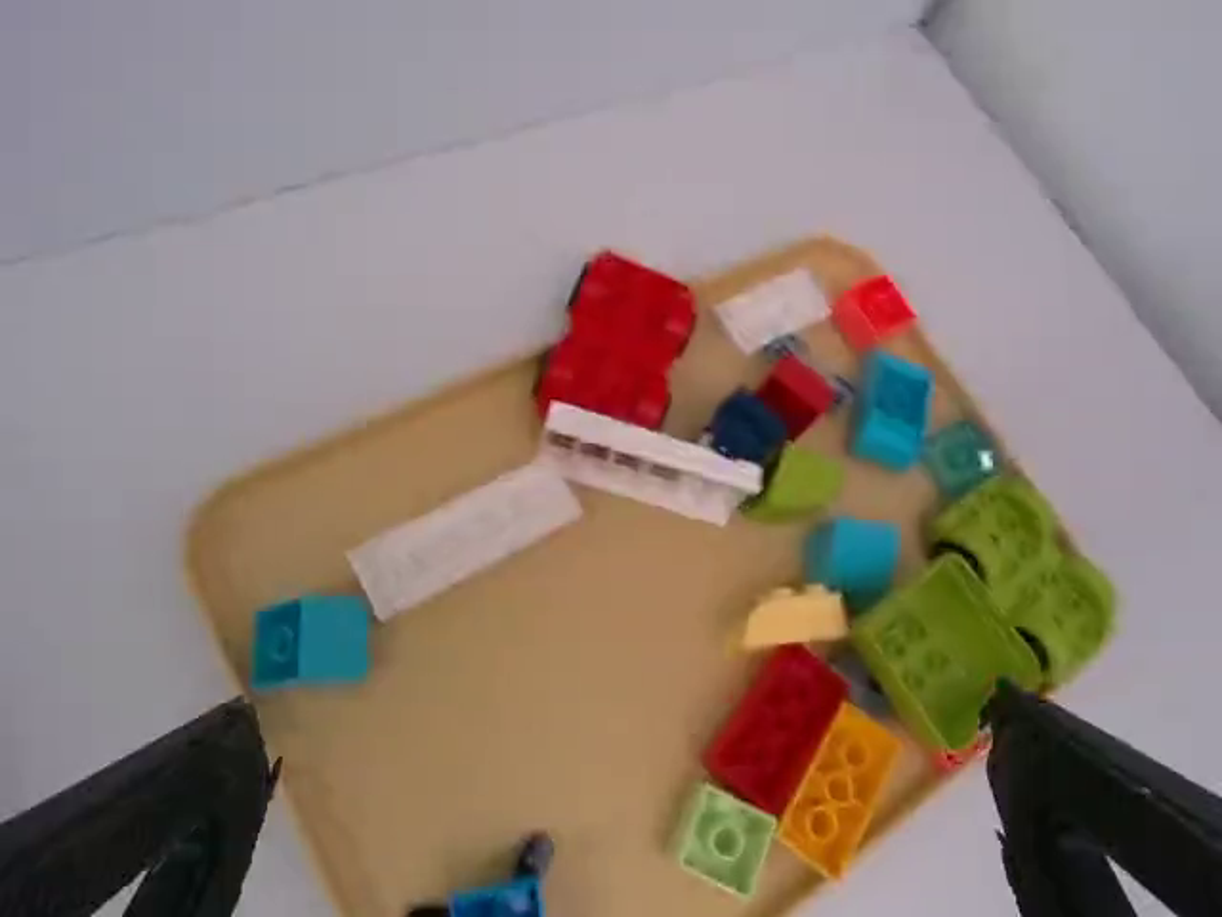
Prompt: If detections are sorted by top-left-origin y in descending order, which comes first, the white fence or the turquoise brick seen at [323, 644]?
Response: The turquoise brick

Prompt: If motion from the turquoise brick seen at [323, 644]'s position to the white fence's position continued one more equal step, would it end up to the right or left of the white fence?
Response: Right

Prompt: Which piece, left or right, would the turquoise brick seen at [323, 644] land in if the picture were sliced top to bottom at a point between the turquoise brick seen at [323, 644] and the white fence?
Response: Left

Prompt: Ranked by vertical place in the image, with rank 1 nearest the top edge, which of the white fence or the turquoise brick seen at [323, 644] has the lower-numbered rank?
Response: The white fence

